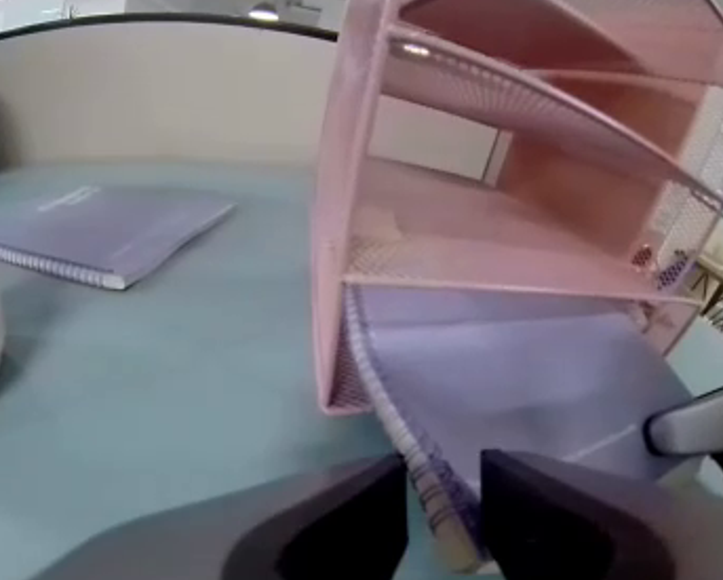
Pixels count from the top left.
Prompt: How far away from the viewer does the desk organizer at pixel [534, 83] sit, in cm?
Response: In camera coordinates, the desk organizer at pixel [534, 83] has a depth of 8.0 cm.

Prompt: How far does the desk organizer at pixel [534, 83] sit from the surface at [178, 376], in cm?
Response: Taking depth into account, the surface at [178, 376] and the desk organizer at pixel [534, 83] are 20.8 cm apart.

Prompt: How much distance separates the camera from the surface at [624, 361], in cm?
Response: The camera sees the surface at [624, 361] at a depth of 14.8 cm.

